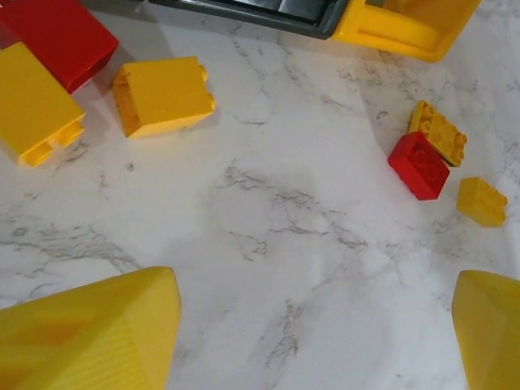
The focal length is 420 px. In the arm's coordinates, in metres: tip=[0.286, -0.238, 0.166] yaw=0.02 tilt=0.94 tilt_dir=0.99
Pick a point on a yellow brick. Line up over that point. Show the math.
Yellow brick: pixel (22, 104)
Where the gripper would land: (134, 265)
Offset right in the image ≈ -0.060 m
Offset up in the image ≈ 0.066 m
Image right, in the arm's axes = (cos(yaw), sin(yaw)) = (cos(0.02), sin(0.02)) = (1.000, 0.020)
Image up, in the arm's axes = (-sin(yaw), cos(yaw)) = (-0.020, 1.000)
Move = offset right × image right + offset up × image up = -0.060 × (1.000, 0.020) + 0.066 × (-0.020, 1.000) = (-0.061, 0.065) m
Target = tip + move = (0.286, -0.238) + (-0.061, 0.065) = (0.225, -0.173) m
Length of the move = √((-0.061)² + 0.065²) = 0.089 m
Lined up before the move (within 0.02 m)? 0.089 ≥ 0.02, so no
